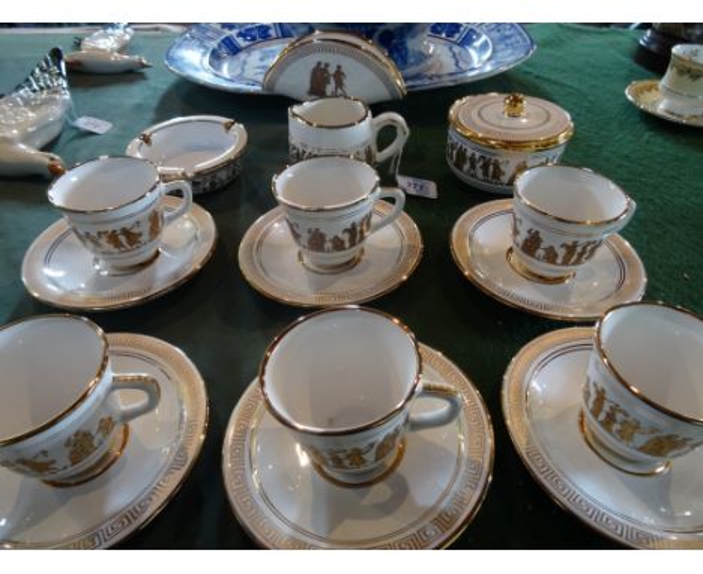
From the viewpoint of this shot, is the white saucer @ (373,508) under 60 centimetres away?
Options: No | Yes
Yes
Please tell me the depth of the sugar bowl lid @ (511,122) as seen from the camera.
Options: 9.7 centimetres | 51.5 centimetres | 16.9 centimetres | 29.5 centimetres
51.5 centimetres
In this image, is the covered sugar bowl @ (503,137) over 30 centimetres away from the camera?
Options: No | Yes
Yes
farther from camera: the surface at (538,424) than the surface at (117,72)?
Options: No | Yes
No
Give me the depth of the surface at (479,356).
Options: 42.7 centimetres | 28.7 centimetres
42.7 centimetres
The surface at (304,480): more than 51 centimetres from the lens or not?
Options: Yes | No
No
